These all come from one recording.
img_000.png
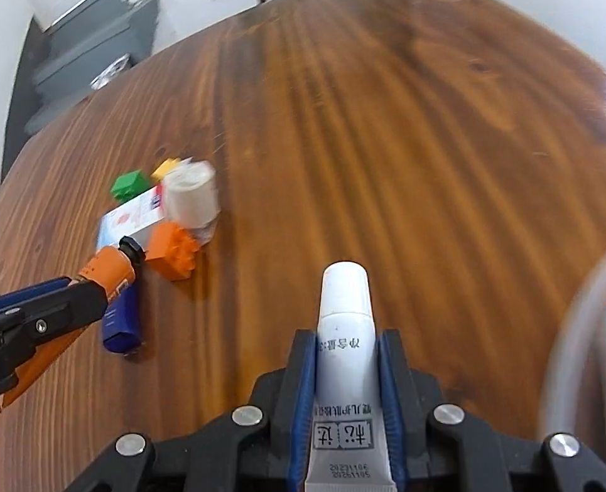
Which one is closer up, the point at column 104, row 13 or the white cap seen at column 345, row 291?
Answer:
the white cap seen at column 345, row 291
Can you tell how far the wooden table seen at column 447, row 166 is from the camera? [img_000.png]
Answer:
approx. 243 millimeters
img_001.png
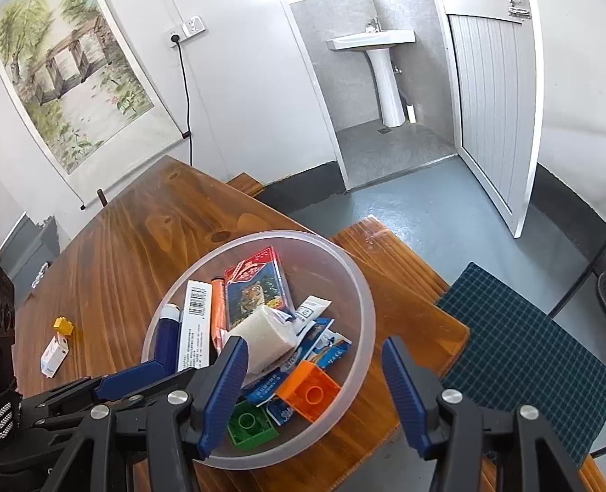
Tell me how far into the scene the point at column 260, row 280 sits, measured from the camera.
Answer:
approx. 249 millimeters
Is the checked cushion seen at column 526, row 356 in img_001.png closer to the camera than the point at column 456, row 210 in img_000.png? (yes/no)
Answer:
no
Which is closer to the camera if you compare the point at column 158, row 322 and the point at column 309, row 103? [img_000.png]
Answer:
the point at column 158, row 322
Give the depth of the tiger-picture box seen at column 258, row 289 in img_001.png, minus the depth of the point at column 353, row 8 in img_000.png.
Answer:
-232 millimeters
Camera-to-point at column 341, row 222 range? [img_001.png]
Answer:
approx. 1448 millimeters
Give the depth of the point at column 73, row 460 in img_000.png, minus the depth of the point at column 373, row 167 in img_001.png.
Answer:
-1480 millimeters
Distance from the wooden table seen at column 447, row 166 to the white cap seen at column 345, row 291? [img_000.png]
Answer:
approx. 159 millimeters
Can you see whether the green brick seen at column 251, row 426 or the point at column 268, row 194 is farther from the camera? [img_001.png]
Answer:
the point at column 268, row 194
